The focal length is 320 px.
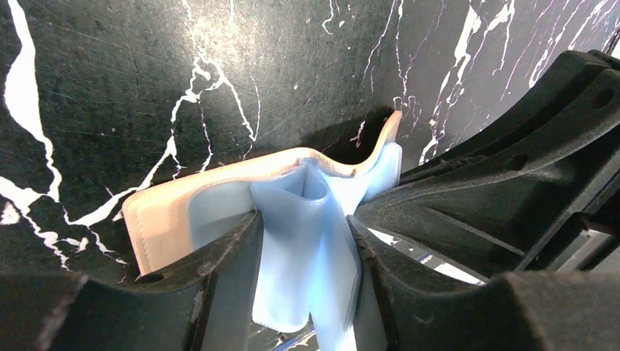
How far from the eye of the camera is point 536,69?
10.24 inches

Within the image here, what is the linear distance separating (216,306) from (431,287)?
4.6 cm

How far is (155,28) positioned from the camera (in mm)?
86

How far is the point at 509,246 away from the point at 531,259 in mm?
10

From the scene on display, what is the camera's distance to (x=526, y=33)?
214mm

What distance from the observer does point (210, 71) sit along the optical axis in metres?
0.101

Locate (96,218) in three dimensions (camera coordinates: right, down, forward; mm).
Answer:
(-70, 13, 106)

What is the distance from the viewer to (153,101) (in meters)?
0.096

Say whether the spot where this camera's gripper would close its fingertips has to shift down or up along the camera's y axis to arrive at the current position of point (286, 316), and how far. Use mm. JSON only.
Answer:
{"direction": "down", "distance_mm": 52}

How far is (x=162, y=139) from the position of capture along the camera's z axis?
105mm

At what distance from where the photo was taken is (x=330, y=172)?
15.0 cm

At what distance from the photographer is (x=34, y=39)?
73mm

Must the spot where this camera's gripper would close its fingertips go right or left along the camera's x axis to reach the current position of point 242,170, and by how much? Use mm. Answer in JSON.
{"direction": "left", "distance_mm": 23}

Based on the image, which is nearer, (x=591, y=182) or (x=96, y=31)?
(x=96, y=31)

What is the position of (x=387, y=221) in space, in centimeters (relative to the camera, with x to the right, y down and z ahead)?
(4.4, 2.2, 16.7)

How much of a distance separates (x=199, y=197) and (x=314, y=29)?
0.075 meters

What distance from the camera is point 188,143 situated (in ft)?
0.365

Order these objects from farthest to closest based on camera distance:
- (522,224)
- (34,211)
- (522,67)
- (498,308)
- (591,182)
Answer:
(522,67), (522,224), (591,182), (34,211), (498,308)

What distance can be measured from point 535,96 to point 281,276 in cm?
13.9

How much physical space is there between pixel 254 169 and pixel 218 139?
0.021 m

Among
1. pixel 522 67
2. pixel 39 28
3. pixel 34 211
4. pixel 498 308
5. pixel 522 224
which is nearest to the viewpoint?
pixel 498 308

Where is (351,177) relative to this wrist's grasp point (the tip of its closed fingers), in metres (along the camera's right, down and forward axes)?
(0.025, -0.018, 0.004)

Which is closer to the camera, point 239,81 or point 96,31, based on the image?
point 96,31

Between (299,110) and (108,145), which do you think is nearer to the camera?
(108,145)

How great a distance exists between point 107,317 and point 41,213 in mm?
81

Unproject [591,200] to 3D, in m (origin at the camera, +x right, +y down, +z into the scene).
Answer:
(0.111, 0.009, 0.121)

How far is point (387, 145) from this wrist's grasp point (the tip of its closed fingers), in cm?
6.0
